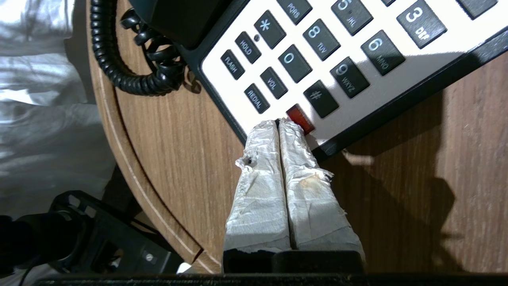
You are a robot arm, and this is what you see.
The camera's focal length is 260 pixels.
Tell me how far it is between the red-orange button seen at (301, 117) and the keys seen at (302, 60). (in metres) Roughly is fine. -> 0.03m
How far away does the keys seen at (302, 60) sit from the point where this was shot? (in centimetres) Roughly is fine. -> 12cm
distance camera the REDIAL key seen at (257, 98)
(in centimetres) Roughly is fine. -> 14cm
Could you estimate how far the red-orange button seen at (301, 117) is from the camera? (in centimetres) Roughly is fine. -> 13cm
